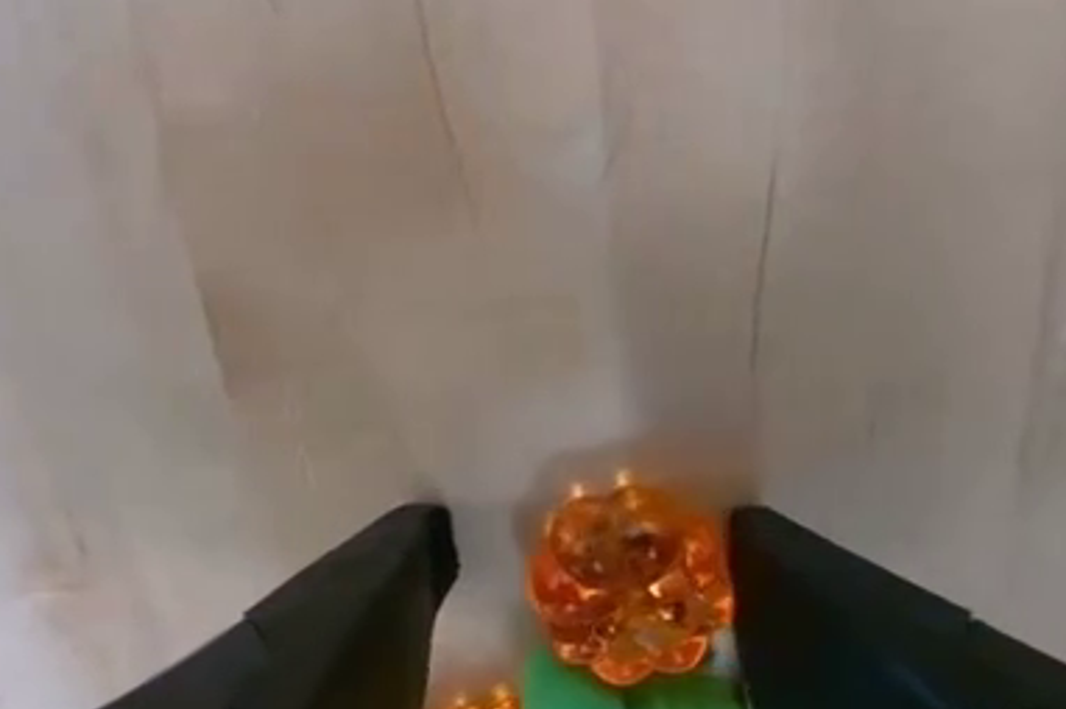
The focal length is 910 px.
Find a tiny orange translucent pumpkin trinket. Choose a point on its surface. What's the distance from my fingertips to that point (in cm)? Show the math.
Where the fingertips would meet: at (591, 553), depth ≈ 11.0 cm
Tiny orange translucent pumpkin trinket: at (629, 584), depth ≈ 10.0 cm
Ahead = object depth - fingertip depth = 10.0 - 11.0 = -1.0 cm
Right of the fingertips ≈ 0.3 cm
Down from the fingertips ≈ 0.2 cm
Distance = √(ahead² + right² + down²) = √((-1.0)² + 0.3² + 0.2²) = 1.1 cm
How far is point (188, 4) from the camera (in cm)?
8.2
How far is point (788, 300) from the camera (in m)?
0.09
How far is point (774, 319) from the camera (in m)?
0.10
